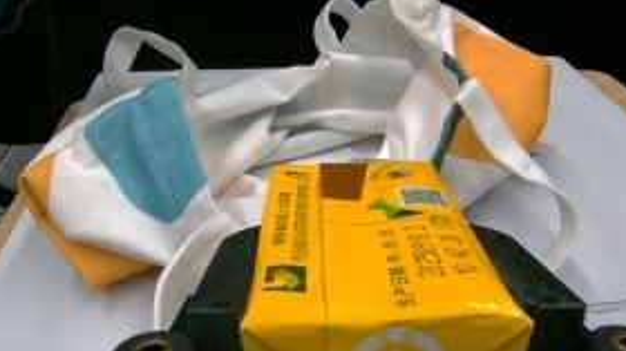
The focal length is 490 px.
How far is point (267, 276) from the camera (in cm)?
7.3
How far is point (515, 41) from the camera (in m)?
1.255
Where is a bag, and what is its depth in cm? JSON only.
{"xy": [421, 90], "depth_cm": 33.6}
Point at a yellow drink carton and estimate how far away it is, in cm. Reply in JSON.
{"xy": [387, 325], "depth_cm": 6.5}
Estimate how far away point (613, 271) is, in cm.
29.8
